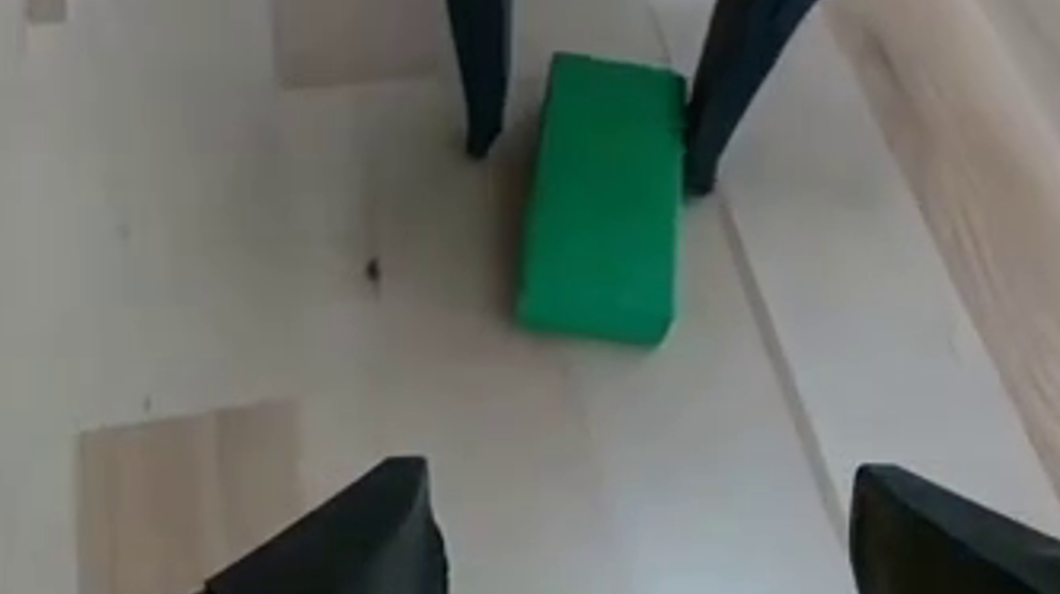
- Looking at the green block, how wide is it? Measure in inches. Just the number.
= 1.1
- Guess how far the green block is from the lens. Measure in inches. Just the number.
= 8.1
